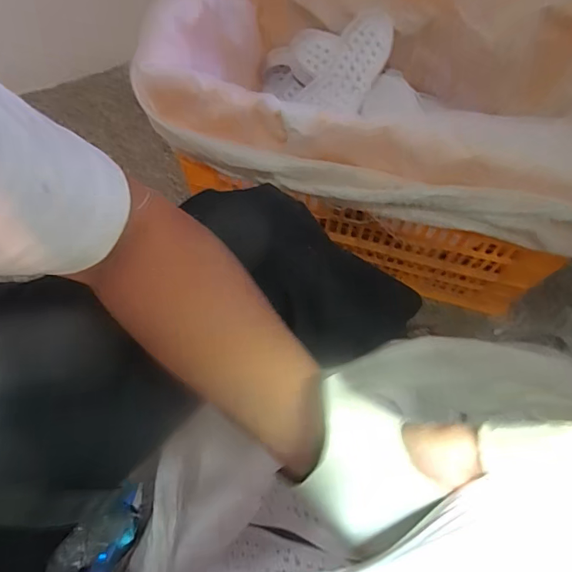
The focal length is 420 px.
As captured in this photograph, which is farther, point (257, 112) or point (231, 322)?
point (257, 112)

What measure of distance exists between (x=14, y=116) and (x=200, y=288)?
13.2 cm

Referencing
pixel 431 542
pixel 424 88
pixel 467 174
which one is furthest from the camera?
pixel 424 88

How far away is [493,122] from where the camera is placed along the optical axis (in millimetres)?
498

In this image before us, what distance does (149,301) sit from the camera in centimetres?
27.4

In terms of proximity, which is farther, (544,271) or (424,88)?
(424,88)

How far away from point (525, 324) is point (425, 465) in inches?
30.42

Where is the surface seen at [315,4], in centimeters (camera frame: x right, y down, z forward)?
(6.0, -57.3, 86.2)

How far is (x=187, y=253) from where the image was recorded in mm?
283

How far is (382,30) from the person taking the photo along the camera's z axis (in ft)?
2.602

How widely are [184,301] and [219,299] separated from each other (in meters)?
0.022

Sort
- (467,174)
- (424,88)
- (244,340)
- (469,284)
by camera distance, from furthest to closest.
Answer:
(424,88) → (469,284) → (467,174) → (244,340)

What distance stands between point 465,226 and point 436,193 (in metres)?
0.076

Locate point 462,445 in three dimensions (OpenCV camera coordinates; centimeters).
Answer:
(9.0, 8.2, 21.1)

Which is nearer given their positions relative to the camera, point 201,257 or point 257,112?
point 201,257

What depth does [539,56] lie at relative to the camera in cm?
77.4

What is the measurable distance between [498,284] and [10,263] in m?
0.771

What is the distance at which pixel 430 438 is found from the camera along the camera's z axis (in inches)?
8.66

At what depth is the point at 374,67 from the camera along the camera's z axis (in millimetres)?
806

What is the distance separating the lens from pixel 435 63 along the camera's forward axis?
869 mm

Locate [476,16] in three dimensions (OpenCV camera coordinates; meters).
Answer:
(0.352, -0.498, 0.770)

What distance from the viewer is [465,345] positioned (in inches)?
21.19

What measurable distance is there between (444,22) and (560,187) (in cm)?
49.3
